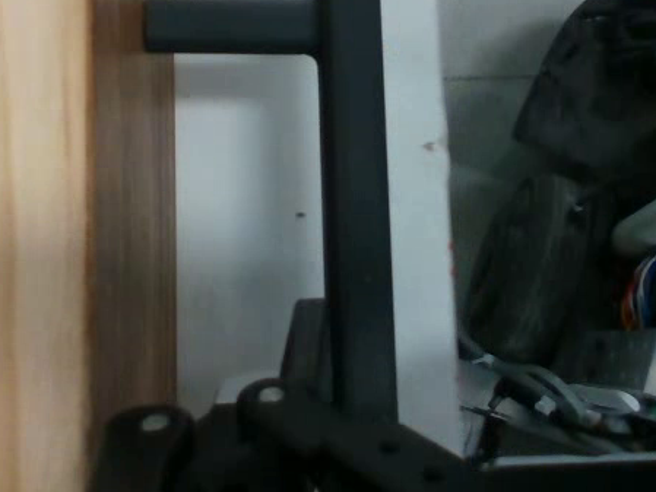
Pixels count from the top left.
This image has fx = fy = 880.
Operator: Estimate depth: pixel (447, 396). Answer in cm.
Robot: I'd say 25.3 centimetres.
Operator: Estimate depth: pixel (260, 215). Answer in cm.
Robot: I'd say 25.8 centimetres.
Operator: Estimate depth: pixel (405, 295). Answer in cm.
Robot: I'd say 25.6 centimetres.
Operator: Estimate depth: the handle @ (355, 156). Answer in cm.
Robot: I'd say 17.3 centimetres.
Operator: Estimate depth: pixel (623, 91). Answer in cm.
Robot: I'd say 65.2 centimetres.
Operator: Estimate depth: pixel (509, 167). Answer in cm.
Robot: I'd say 76.2 centimetres.
